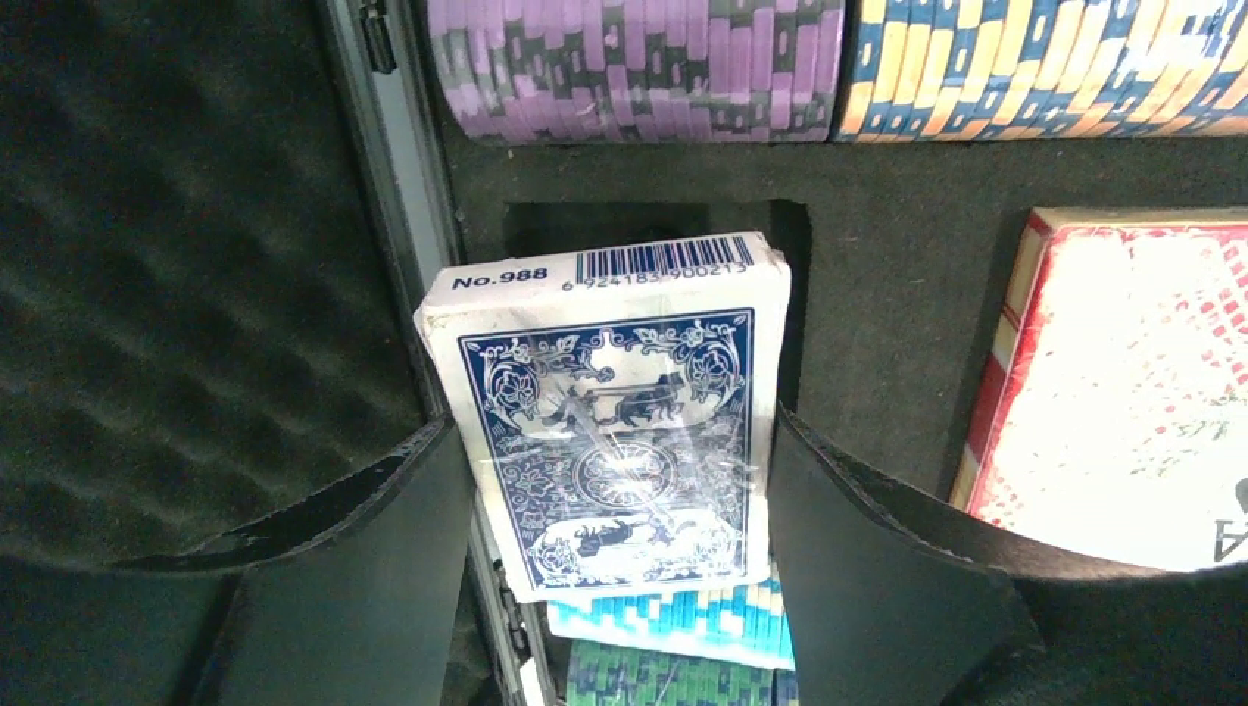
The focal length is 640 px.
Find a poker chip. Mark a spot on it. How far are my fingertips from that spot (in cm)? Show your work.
Where the fingertips would meet: at (622, 425), depth ~ 14.9 cm
Poker chip: at (561, 69), depth ~ 10.7 cm
Ahead = object depth - fingertip depth = 10.7 - 14.9 = -4.2 cm
Right of the fingertips ~ -1.0 cm
Down from the fingertips ~ -6.5 cm
Total distance = sqrt(ahead**2 + right**2 + down**2) = sqrt((-4.2)**2 + (-1.0)**2 + (-6.5)**2) = 7.8 cm
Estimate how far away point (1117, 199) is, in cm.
11.7
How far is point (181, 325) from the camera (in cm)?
14.6
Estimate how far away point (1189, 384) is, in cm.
12.4
